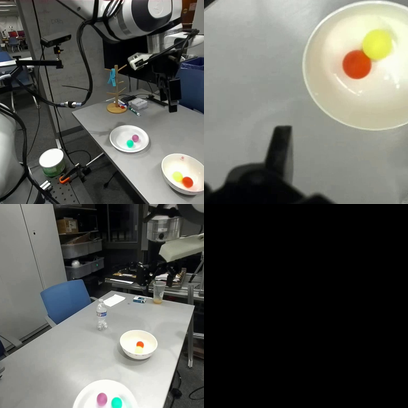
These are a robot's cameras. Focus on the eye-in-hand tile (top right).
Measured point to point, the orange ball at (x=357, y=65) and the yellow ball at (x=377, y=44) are 4.2 centimeters apart.
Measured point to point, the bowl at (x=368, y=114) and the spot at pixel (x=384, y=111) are 2.3 centimeters apart.
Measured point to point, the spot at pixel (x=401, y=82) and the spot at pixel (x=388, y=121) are 5.7 centimeters apart.
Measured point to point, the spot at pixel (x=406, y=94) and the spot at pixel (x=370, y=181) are 20.7 centimeters apart.
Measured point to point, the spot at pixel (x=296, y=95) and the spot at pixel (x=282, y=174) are 47.1 centimeters apart.
